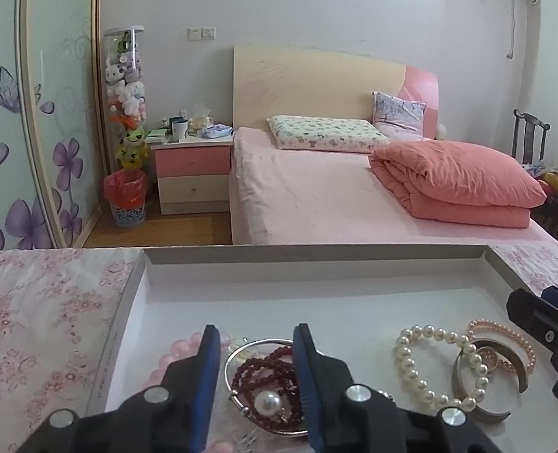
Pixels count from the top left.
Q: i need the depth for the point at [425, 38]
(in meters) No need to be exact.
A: Depth: 1.90 m.
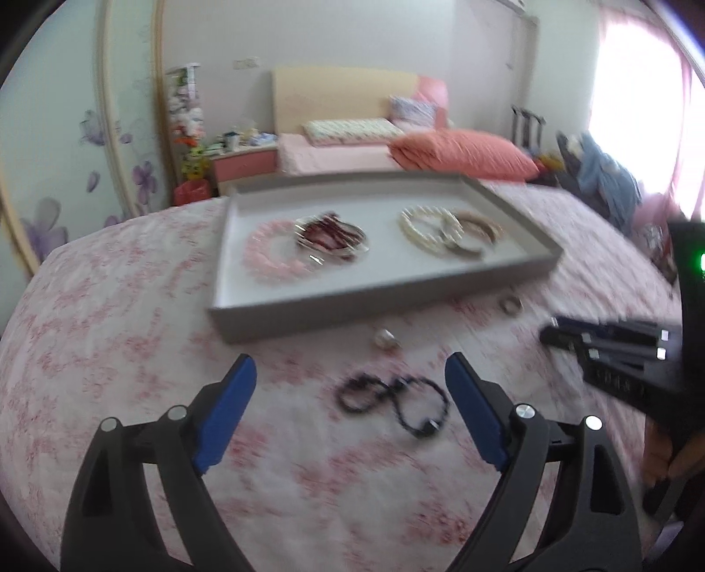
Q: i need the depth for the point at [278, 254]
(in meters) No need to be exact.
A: Depth: 0.24 m.
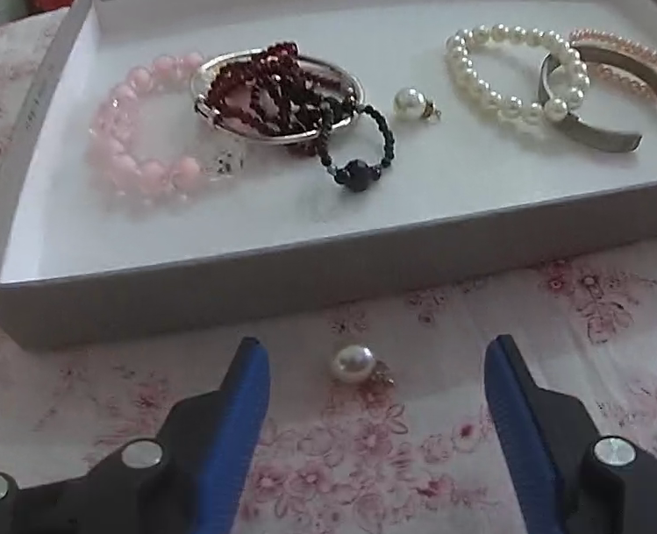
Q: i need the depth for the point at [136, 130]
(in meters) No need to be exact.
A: Depth: 0.21 m.
